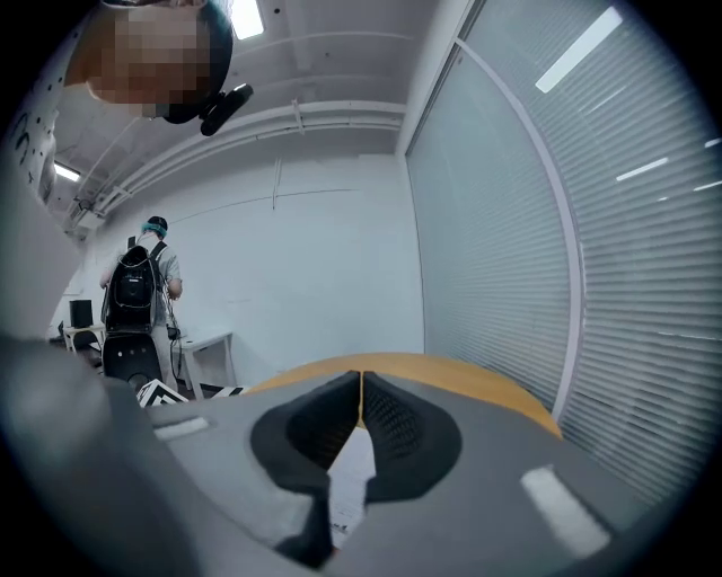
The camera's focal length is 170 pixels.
3D distance between the spot at [234, 378] and the spot at [300, 371] (feet) ... 5.0
camera depth of the spot at [289, 309] (feet) ... 5.3
which farther the spot at [234, 378] vs the spot at [300, 371] ... spot at [234, 378]
the spot at [346, 150] range from camera (feet) ... 5.7
